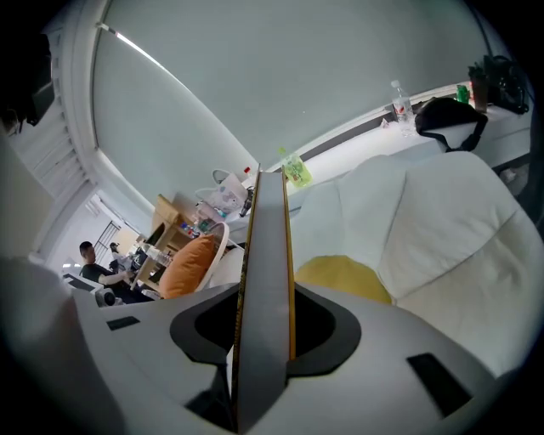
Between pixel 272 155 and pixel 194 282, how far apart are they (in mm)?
794

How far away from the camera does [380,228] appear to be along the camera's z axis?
31.5 centimetres

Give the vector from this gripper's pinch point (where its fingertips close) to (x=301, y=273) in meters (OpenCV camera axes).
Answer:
(0.133, 0.181, 0.399)

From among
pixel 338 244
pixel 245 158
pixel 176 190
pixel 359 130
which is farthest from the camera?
pixel 176 190

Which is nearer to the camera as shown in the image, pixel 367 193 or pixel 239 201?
pixel 367 193

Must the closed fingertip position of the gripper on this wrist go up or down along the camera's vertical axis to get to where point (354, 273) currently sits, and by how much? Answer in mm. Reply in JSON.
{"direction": "down", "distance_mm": 125}

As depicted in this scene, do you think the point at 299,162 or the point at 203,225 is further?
the point at 203,225

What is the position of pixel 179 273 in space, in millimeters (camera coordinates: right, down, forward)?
(-411, 257, 482)

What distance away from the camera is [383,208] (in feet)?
0.986

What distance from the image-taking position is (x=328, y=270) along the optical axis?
420 mm

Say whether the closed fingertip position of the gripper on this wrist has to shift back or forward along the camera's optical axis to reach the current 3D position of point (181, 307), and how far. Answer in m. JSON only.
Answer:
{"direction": "back", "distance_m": 0.048}

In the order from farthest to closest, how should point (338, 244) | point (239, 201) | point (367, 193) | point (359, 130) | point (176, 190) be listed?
1. point (176, 190)
2. point (239, 201)
3. point (359, 130)
4. point (338, 244)
5. point (367, 193)

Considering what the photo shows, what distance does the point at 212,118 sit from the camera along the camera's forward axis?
2.062 feet

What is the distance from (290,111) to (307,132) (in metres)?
0.133

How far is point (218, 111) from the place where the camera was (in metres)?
0.569

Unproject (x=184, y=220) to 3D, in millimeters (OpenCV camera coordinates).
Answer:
(-880, 33, 1158)

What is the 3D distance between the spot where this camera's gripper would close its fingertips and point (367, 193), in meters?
0.406

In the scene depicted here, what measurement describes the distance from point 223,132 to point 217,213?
641 millimetres

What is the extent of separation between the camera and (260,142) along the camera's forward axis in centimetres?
67.2

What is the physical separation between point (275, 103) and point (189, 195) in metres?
1.144

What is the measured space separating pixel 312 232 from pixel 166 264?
0.814m

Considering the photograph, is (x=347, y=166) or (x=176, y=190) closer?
(x=347, y=166)

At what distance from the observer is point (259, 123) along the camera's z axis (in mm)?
593

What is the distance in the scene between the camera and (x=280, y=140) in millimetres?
642

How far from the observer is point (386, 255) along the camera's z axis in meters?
0.285

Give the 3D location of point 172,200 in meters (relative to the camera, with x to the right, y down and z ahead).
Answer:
(-1.167, -0.193, 1.311)

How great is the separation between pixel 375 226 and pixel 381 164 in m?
0.187
